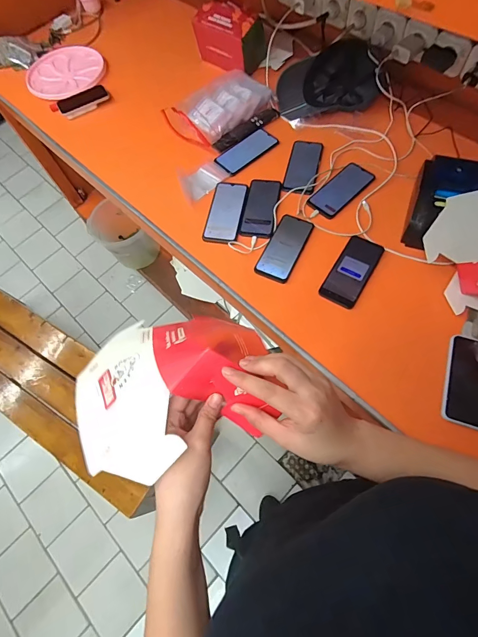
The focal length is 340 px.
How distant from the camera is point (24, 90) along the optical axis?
1.016 metres

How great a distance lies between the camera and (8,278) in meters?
1.701

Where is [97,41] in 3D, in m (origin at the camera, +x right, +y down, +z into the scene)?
(-0.445, -0.871, 1.081)

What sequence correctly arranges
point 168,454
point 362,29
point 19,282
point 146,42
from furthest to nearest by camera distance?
1. point 19,282
2. point 146,42
3. point 362,29
4. point 168,454

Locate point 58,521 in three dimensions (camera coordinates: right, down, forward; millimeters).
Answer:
(-675, 757, 1284)

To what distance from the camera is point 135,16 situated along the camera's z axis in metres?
1.106

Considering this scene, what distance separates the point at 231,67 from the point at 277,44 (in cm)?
16.9

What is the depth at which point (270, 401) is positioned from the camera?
12.16 inches

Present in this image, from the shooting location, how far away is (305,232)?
75.6 cm

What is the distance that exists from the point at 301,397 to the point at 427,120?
859mm

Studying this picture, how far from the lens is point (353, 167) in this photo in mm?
808

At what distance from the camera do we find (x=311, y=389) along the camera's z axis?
314mm

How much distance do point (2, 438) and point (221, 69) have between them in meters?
1.518

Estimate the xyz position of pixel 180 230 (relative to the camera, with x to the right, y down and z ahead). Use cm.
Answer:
(-13.2, -19.9, 77.7)

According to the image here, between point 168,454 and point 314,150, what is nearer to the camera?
point 168,454

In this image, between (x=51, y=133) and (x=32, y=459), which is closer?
(x=51, y=133)

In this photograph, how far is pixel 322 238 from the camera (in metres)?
0.746

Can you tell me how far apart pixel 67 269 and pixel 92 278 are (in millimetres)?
149

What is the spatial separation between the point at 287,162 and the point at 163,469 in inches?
30.08

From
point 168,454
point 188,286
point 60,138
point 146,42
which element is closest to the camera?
point 168,454

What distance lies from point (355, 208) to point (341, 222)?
5.1 cm

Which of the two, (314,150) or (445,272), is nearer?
(445,272)

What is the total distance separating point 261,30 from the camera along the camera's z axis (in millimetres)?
922
